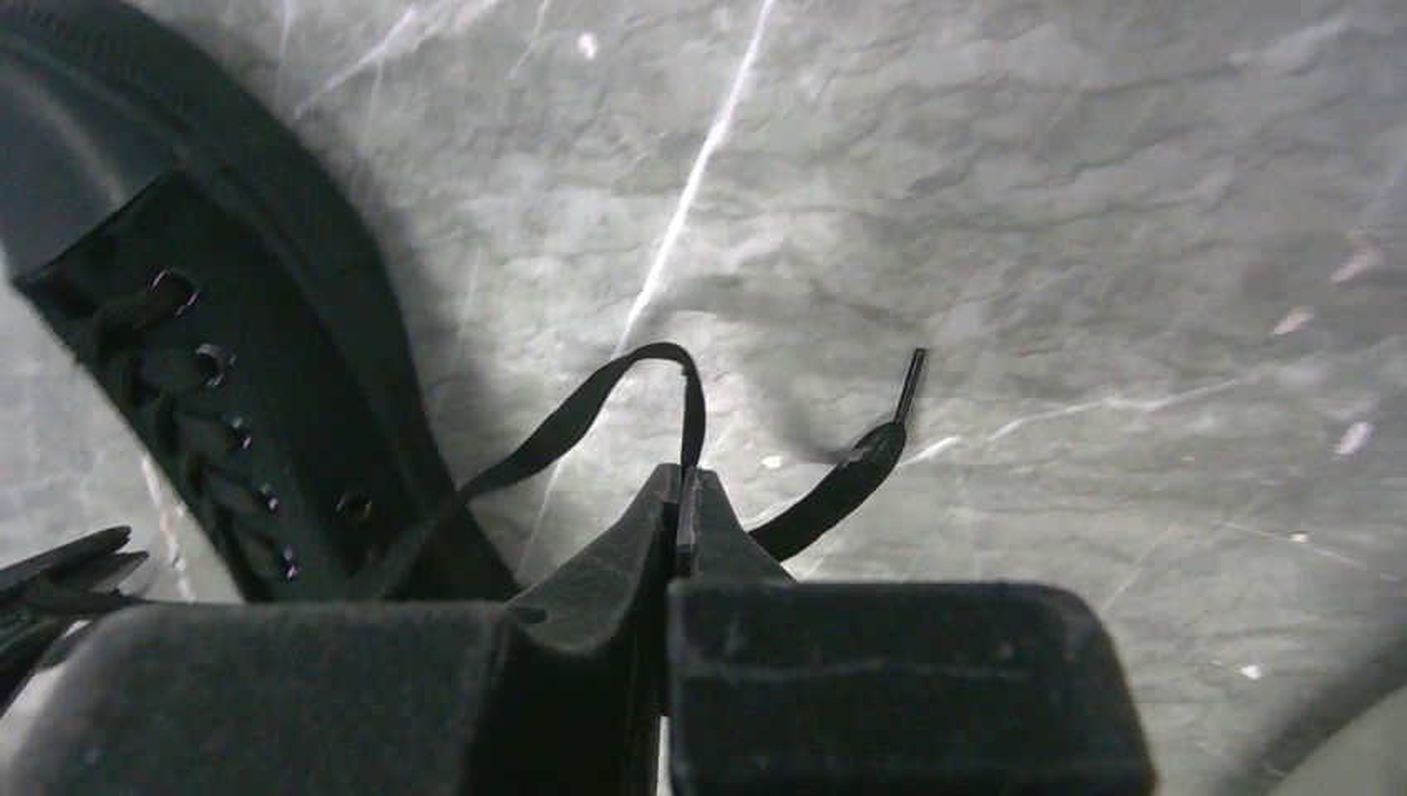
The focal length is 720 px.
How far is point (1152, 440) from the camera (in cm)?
16.5
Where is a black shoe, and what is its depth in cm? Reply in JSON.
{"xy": [193, 261], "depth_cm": 16.6}
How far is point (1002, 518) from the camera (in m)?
0.181
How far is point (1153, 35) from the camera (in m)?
0.135
